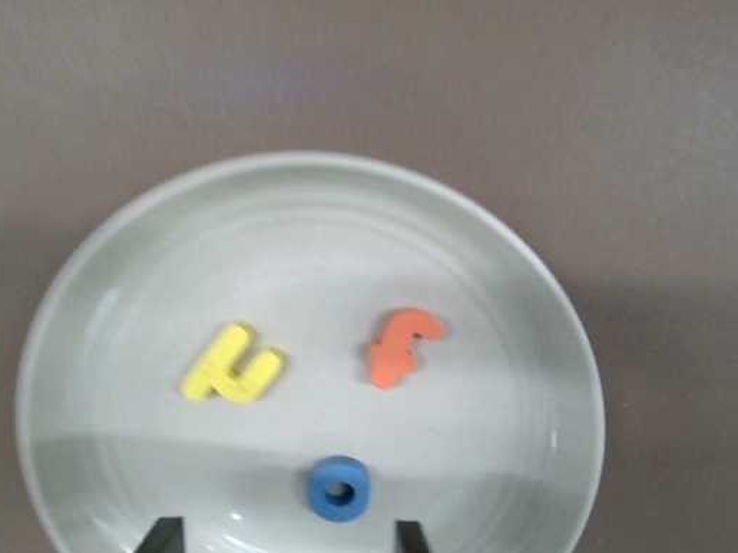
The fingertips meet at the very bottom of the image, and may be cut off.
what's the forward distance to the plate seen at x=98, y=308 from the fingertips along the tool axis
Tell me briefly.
Approx. 32 millimetres.
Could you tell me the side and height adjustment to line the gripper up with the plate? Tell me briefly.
The move is 67 millimetres left and 69 millimetres up.
